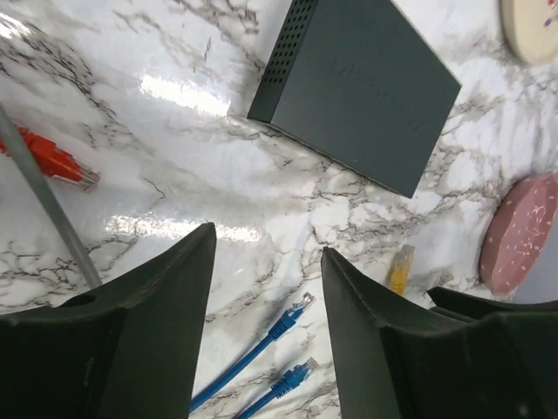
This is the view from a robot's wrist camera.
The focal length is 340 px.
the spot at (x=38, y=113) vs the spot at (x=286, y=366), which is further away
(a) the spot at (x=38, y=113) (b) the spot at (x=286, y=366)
b
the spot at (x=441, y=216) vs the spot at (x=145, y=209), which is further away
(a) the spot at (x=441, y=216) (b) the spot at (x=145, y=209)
a
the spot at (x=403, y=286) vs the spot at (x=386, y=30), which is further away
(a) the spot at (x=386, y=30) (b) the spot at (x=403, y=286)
b
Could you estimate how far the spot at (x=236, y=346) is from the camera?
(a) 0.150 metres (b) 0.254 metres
b
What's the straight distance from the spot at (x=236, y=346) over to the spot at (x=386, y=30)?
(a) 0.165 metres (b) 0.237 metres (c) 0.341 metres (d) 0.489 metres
b
